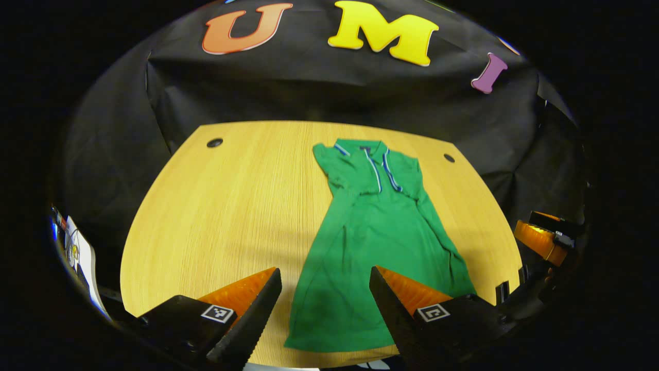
Q1. Distance of the spot at pixel x=444, y=111 from the lens? [centimetres]
A1. 43.8 cm

Q2. Is the separation between the spot at pixel x=464, y=137 and the camera under 100 cm?
A2. Yes

Q3. Judging from the image, how far is the spot at pixel x=444, y=111 from the spot at pixel x=464, y=137? [centimetres]
A3. 14.7 cm

